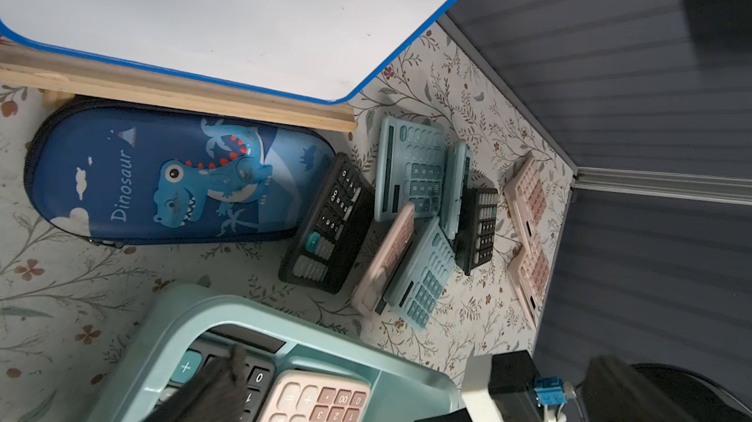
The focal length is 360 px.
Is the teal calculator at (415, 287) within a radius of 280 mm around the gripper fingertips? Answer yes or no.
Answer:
no
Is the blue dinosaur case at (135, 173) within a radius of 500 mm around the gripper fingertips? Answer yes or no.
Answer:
yes
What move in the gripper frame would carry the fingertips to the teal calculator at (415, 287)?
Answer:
9 mm right, then 255 mm down, then 295 mm forward
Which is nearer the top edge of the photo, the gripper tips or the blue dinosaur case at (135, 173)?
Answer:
the blue dinosaur case at (135, 173)
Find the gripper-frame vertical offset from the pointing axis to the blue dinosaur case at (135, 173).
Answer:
37 mm down
